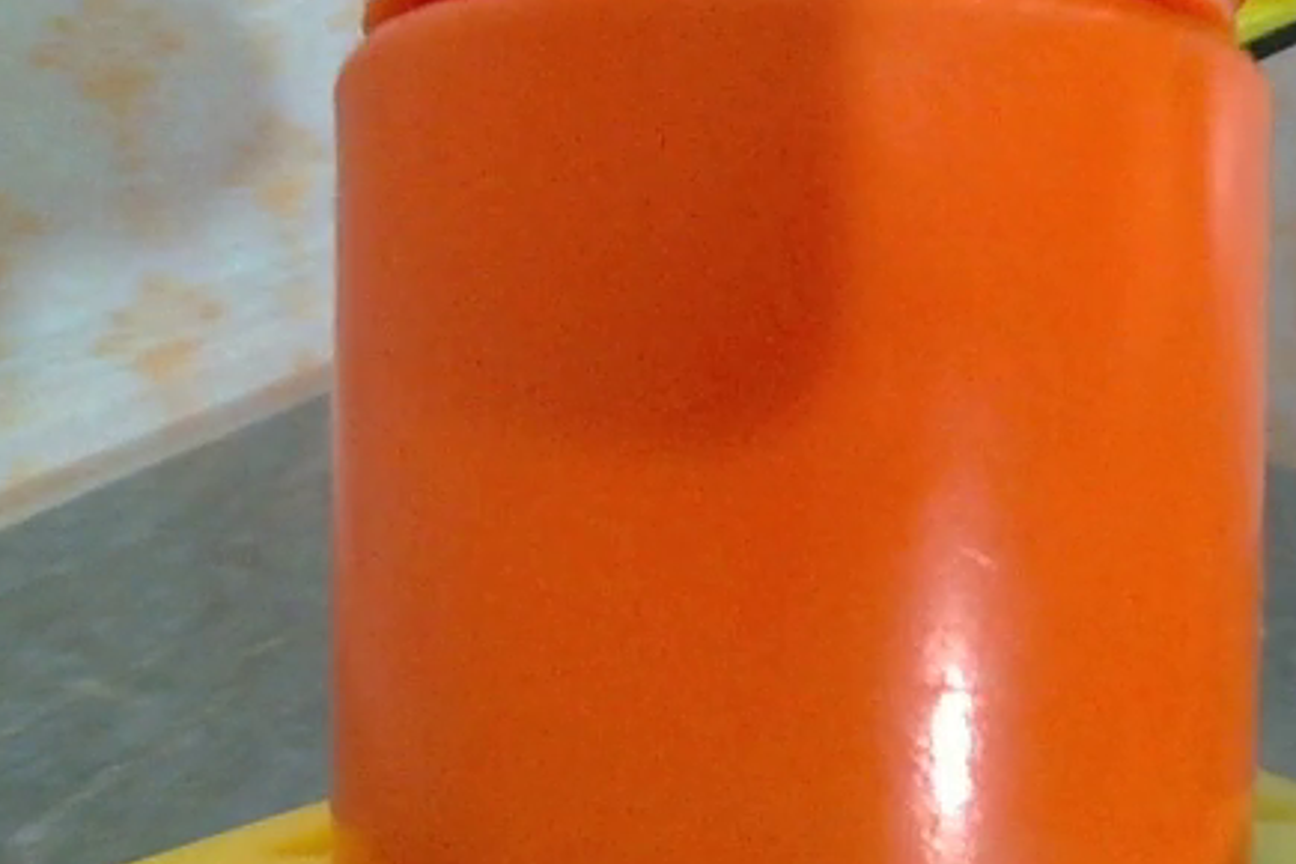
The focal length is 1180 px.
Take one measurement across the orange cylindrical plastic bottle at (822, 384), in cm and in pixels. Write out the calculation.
True size ≈ 4.6 cm
Opposite edges: (340, 378), (1258, 390)
Size in the image = √((1258 − 340)² + (390 − 378)²) = 918 px
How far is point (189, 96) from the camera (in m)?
0.505
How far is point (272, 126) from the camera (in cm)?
54.4
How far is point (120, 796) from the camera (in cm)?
33.7
